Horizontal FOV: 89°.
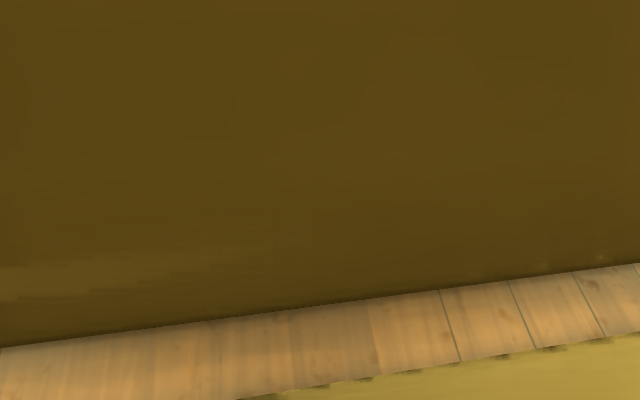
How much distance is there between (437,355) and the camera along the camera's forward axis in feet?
1.78

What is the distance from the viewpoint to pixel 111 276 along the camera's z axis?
304mm

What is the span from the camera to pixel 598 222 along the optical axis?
37.8 cm

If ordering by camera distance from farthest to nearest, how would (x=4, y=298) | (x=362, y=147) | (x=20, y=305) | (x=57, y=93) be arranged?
(x=20, y=305)
(x=4, y=298)
(x=362, y=147)
(x=57, y=93)

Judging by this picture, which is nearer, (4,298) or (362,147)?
(362,147)

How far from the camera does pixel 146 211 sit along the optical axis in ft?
0.70

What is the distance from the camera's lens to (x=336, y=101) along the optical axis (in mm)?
152

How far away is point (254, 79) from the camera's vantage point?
0.440 ft

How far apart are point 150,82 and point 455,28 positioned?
122 millimetres

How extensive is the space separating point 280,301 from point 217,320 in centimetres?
12.9

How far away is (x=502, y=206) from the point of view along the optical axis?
0.29 metres

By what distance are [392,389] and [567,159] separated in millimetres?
207

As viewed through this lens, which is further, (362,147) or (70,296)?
(70,296)

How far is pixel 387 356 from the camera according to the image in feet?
1.75

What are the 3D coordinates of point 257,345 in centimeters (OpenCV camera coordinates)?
(-10.2, 23.7, 52.7)

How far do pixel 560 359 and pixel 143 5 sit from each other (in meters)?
0.23

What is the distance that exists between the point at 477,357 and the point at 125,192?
586 mm

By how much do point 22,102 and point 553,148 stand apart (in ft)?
0.95

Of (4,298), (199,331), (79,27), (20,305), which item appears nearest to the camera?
(79,27)

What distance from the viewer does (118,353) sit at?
1.660 feet

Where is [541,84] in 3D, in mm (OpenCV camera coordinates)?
(111, -58, 162)

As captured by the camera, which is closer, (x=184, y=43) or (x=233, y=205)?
(x=184, y=43)

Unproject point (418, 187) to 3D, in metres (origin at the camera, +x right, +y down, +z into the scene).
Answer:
(0.072, -0.009, 0.238)
